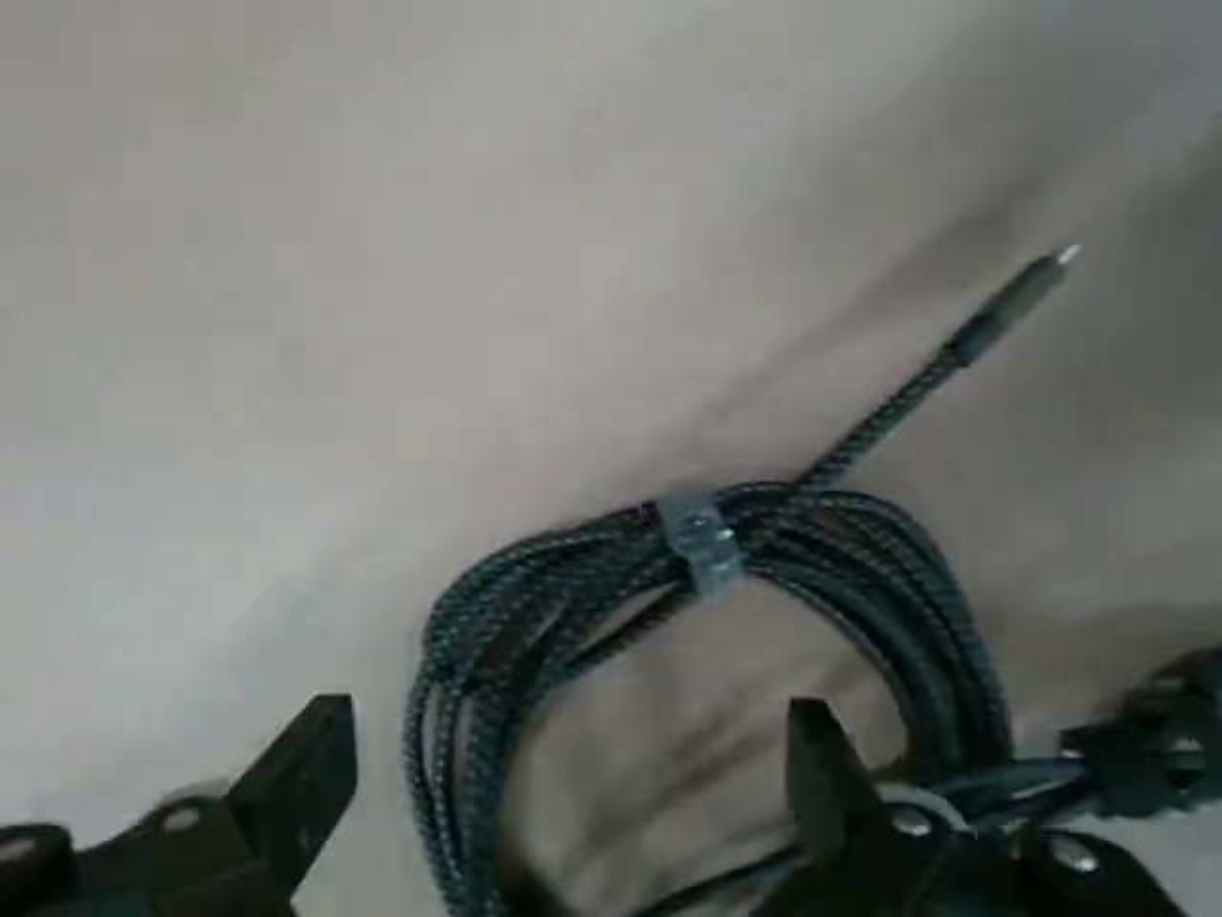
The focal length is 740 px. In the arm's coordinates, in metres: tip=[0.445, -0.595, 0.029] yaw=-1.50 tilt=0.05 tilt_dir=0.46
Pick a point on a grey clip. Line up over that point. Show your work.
Grey clip: at (697, 533)
Spot straight below the gripper: (583, 671)
Error right in the picture ~ 0.027 m
Error up in the picture ~ 0.035 m
Picture right, in the arm's axes = (cos(yaw), sin(yaw)) = (cos(-1.50), sin(-1.50)) = (0.071, -0.997)
Picture up, in the arm's axes = (-sin(yaw), cos(yaw)) = (0.997, 0.071)
Move = error right * picture right + error up * picture up = 0.027 * (0.071, -0.997) + 0.035 * (0.997, 0.071) = (0.037, -0.024) m
New position = tip + move = (0.445, -0.595) + (0.037, -0.024) = (0.482, -0.619) m
Distance to move = sqrt(0.037**2 + (-0.024)**2) = 0.044 m
Lined up already (within 0.02 m)? 0.044 >= 0.02, so no
